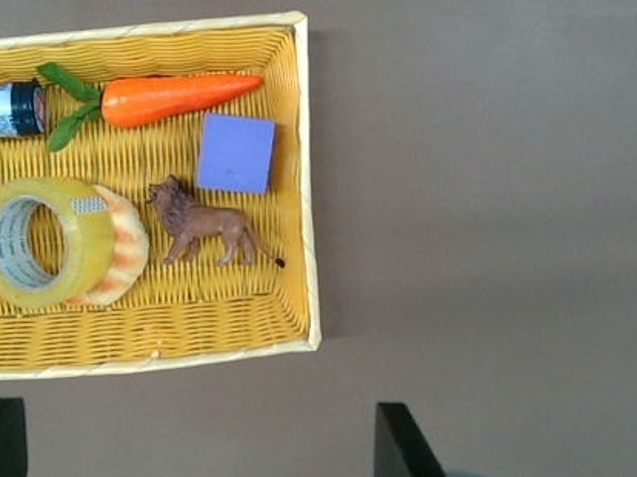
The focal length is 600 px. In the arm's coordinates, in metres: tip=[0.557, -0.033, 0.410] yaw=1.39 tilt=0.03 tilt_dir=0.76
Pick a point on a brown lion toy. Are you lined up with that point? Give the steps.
Brown lion toy: pixel (188, 220)
Spot straight below the gripper: (220, 210)
Gap right in the image ≈ -0.029 m
Gap up in the image ≈ -0.008 m
Image right, in the arm's axes = (cos(yaw), sin(yaw)) = (cos(1.39), sin(1.39)) = (0.180, 0.984)
Image up, in the arm's axes = (-sin(yaw), cos(yaw)) = (-0.984, 0.180)
Move = gap right × image right + gap up × image up = -0.029 × (0.180, 0.984) + (-0.008) × (-0.984, 0.180) = (0.003, -0.030) m
New position = tip + move = (0.557, -0.033) + (0.003, -0.030) = (0.560, -0.063) m
Length of the move = √(0.003² + (-0.030)²) = 0.030 m
Lined up (within 0.02 m)? 0.030 ≥ 0.02, so no
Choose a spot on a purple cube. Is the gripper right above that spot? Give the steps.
Purple cube: pixel (236, 143)
Spot straight below the gripper: (220, 210)
Gap right in the image ≈ 0.014 m
Gap up in the image ≈ 0.062 m
Image right, in the arm's axes = (cos(yaw), sin(yaw)) = (cos(1.39), sin(1.39)) = (0.180, 0.984)
Image up, in the arm's axes = (-sin(yaw), cos(yaw)) = (-0.984, 0.180)
Move = gap right × image right + gap up × image up = 0.014 × (0.180, 0.984) + 0.062 × (-0.984, 0.180) = (-0.058, 0.025) m
New position = tip + move = (0.557, -0.033) + (-0.058, 0.025) = (0.499, -0.008) m
Length of the move = √((-0.058)² + 0.025²) = 0.063 m
Lined up (within 0.02 m)? 0.063 ≥ 0.02, so no
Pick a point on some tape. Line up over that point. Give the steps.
Tape: pixel (17, 277)
Spot straight below the gripper: (220, 210)
Gap right in the image ≈ -0.179 m
Gap up in the image ≈ -0.053 m
Image right, in the arm's axes = (cos(yaw), sin(yaw)) = (cos(1.39), sin(1.39)) = (0.180, 0.984)
Image up, in the arm's axes = (-sin(yaw), cos(yaw)) = (-0.984, 0.180)
Move = gap right × image right + gap up × image up = -0.179 × (0.180, 0.984) + (-0.053) × (-0.984, 0.180) = (0.020, -0.186) m
New position = tip + move = (0.557, -0.033) + (0.020, -0.186) = (0.577, -0.219) m
Length of the move = √(0.020² + (-0.186)²) = 0.187 m
Already lined up (within 0.02 m)? 0.187 ≥ 0.02, so no
